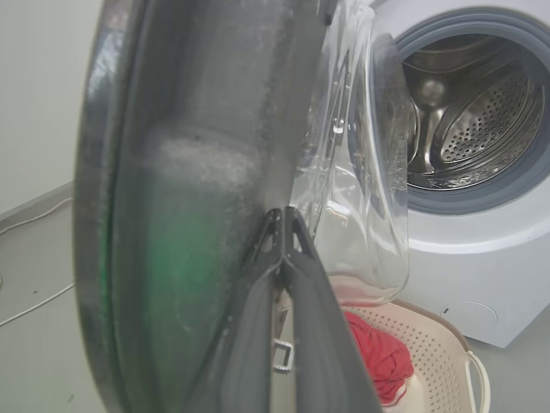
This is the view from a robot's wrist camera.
Q1. what depth is point x=49, y=341 at
A1. 60.3 centimeters.

Q2. How far does the camera sit from point x=493, y=201?
A2. 48.7 centimeters.

Q3. Estimate how far from the lens point x=445, y=309 is.
A3. 62.6 centimeters.

Q4. Say the depth of point x=464, y=227.
A4. 53.0 centimeters.

